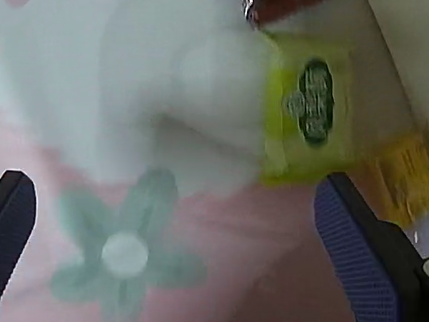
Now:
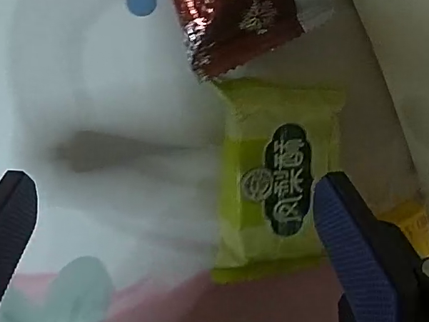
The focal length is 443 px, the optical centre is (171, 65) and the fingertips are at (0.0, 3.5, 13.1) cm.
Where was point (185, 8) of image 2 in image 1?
out of view
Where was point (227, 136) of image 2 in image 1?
[271, 67]
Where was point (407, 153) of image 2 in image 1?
[404, 95]
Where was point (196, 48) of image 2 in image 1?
[249, 5]
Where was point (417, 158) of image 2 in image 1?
[412, 101]
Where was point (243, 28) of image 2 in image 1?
out of view
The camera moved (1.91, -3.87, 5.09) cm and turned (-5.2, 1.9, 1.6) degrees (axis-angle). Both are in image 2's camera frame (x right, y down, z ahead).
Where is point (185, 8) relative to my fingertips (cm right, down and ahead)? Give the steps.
Match in image 1: out of view, so can't triangulate
Depth by eye ≈ 13.3 cm
Right of the camera = (x - centre x) · depth / focal length = (185 - 171) · 13.3 / 443 = 0.4 cm
Down from the camera = (y - centre y) · depth / focal length = (8 - 65) · 13.3 / 443 = -1.7 cm
Offset = (right, down, depth) - fingertips = (0.4, -1.7, 13.3) - (0.0, 3.5, 13.1) = (0.4, -5.2, 0.2) cm
Between the fingers? no
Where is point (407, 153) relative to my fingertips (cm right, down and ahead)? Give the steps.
Match in image 1: (404, 95)
Lens distortion: large, but it has little effect on this depth
With the camera's turn undone = (404, 95) rotated by (5.2, -1.9, -1.6) degrees = (385, 48)
Disparity in y = 48 - 153 = -105 px
Pixels from centre = 48 - 65 = -17 px
Depth = (focal length · move down - pixels from centre · move ahead) / disparity = (443 · (-3.87) - (-17) · 5.09) / (-105) = (-1714.41 - (-86.53)) / (-105) = -1627.88 / (-105) = 15.5 cm
Right of the camera ≈ 9.4 cm
Down from the camera ≈ 3.4 cm
Offset = (right, down, depth) - fingertips = (9.4, 3.4, 15.5) - (0.0, 3.5, 13.1) = (9.4, -0.1, 2.4) cm
Between the fingers? no
